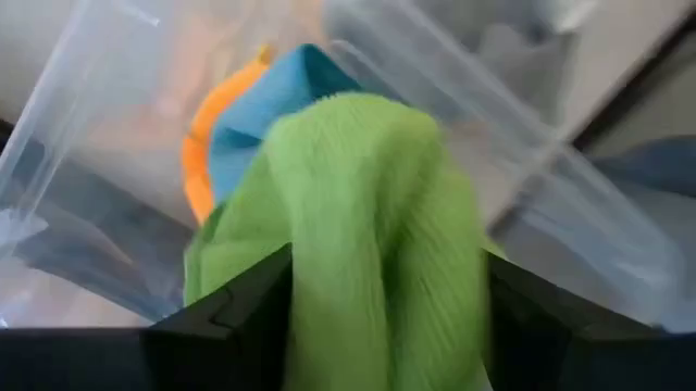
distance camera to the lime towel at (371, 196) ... 8.4 cm
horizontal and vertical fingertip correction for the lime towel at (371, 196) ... 0.5 cm left; 2.7 cm up
